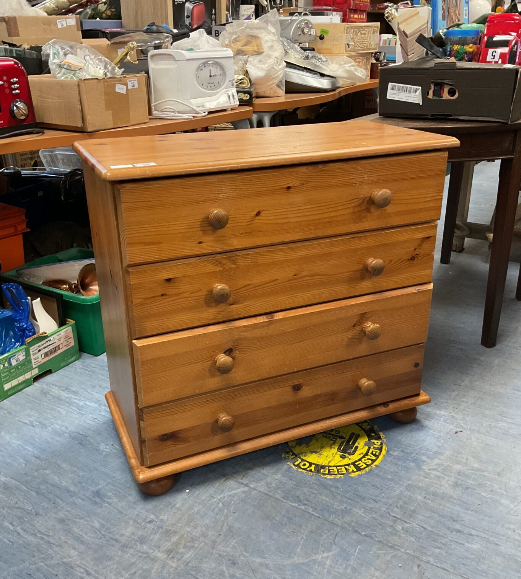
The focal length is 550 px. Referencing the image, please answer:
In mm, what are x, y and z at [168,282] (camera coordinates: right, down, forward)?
(-174, -12, 1028)

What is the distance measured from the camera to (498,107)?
4.87ft

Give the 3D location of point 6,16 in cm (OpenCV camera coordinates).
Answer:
(-100, -107, 214)

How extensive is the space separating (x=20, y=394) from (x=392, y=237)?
1125mm

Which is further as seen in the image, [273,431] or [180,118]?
[180,118]

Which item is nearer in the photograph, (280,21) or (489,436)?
(489,436)

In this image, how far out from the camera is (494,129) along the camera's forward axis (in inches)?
59.0

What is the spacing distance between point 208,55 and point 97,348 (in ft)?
3.61

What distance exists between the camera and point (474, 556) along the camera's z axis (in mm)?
1053

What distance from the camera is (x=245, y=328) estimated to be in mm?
1130

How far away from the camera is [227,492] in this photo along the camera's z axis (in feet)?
3.98

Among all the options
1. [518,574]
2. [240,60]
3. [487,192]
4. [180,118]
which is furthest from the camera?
[487,192]

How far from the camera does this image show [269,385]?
122 cm

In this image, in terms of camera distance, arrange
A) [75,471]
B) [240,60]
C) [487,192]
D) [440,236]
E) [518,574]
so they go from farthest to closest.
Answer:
[487,192], [440,236], [240,60], [75,471], [518,574]

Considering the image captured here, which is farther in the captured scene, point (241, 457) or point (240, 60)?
point (240, 60)

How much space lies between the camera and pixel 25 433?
4.57 feet

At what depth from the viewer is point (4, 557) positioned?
1.05 metres

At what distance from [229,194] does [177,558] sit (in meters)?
0.71

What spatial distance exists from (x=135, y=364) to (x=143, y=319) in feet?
0.33

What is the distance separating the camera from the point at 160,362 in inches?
42.2

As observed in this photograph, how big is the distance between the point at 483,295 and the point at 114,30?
1.99 metres

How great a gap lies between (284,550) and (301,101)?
71.4 inches

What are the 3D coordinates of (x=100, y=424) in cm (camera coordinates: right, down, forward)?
(-42, 36, 143)
